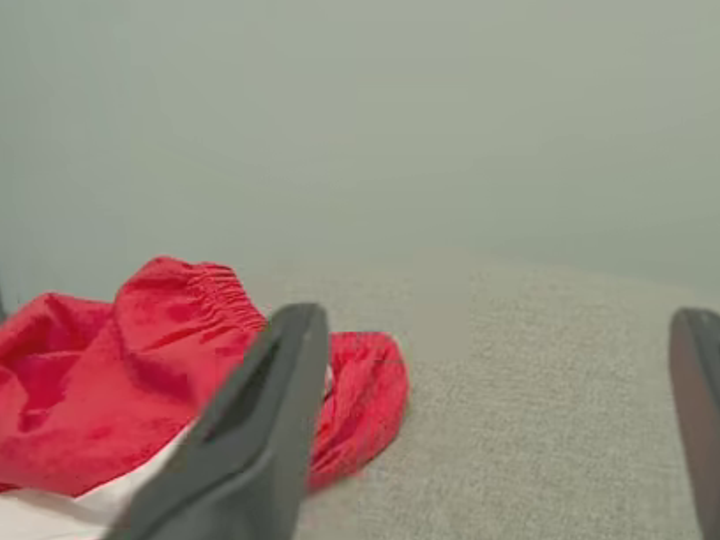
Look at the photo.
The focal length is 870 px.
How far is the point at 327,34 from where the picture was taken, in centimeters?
Around 86.4 centimeters.

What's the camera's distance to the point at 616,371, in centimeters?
Close to 40.7 centimeters.

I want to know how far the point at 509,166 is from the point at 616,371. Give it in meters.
Approximately 0.468 meters.

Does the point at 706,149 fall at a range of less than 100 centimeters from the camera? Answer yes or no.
yes

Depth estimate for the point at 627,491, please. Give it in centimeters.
Roughly 32.6 centimeters.

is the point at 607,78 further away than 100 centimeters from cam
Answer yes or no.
no

